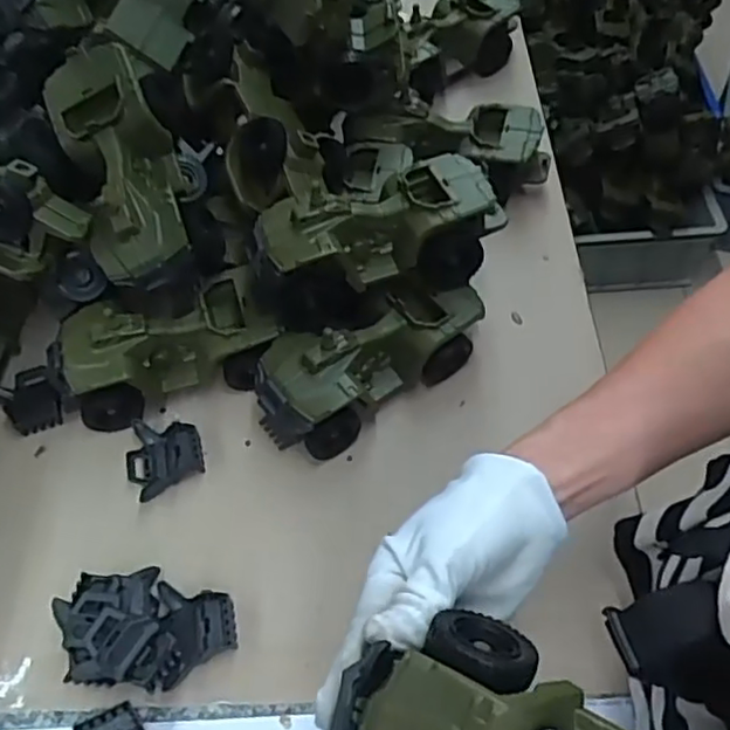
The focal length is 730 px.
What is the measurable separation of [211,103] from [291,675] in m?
0.450

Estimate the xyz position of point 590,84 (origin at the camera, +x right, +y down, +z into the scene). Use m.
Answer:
(0.423, -0.526, 1.378)

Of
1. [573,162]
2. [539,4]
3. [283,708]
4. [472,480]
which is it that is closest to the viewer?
[472,480]

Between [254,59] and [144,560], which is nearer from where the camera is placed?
[144,560]

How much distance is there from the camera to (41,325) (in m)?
0.650

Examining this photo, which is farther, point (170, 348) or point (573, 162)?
point (573, 162)

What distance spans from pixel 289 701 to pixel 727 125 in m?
1.394

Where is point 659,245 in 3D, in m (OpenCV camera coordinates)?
(0.563, -0.229, 1.404)

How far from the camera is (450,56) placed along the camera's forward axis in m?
0.777

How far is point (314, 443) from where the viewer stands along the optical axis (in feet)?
1.812

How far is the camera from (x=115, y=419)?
573 millimetres

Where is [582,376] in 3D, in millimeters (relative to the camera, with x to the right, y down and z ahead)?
(179, 9, 605)

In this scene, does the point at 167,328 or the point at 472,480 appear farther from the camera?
the point at 167,328

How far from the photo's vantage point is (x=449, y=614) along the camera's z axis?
0.317m

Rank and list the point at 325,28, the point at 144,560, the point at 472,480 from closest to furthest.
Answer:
the point at 472,480 → the point at 144,560 → the point at 325,28

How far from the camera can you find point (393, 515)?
54.6cm

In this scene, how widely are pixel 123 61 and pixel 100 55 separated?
0.022m

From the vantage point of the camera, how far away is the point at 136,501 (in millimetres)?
547

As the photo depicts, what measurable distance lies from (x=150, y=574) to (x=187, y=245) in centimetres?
23.6

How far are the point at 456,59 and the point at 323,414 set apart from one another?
46.5cm

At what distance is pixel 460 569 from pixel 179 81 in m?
0.497

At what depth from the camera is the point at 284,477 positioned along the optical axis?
0.558 m

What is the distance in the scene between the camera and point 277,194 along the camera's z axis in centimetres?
57.0
